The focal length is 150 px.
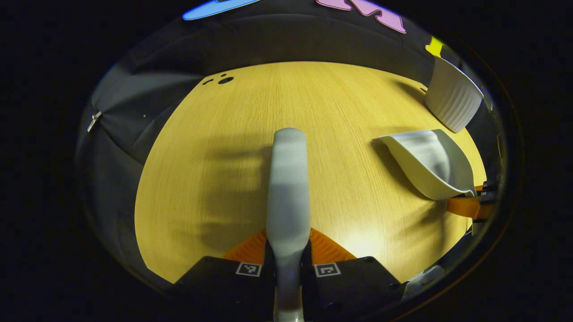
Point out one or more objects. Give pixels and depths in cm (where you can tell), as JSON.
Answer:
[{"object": "garbage bin", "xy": [451, 100]}, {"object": "broom", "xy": [288, 188], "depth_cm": 11.7}, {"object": "dustpan", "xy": [429, 163]}, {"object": "desktop", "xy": [215, 148], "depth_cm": 21.5}]

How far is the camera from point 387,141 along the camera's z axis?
7.08 inches

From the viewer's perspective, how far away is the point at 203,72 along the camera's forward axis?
1.274ft

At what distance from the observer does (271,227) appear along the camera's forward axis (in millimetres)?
103

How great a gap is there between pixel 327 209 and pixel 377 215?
7.0 centimetres

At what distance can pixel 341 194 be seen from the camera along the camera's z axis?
0.164m

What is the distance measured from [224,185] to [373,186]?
0.201m

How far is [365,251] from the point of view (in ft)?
0.399

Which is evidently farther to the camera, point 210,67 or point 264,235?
point 210,67

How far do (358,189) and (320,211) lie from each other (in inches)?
2.34

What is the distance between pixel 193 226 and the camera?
150 millimetres

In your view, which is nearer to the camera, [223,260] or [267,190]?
[223,260]

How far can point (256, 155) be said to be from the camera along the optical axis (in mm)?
200

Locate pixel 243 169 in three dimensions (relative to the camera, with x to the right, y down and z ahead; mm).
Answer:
(-58, 8, 190)

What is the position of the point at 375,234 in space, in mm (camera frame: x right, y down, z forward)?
(111, 98, 131)

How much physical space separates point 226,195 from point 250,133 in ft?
0.386

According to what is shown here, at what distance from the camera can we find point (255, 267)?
64 millimetres

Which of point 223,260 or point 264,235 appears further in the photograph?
point 264,235
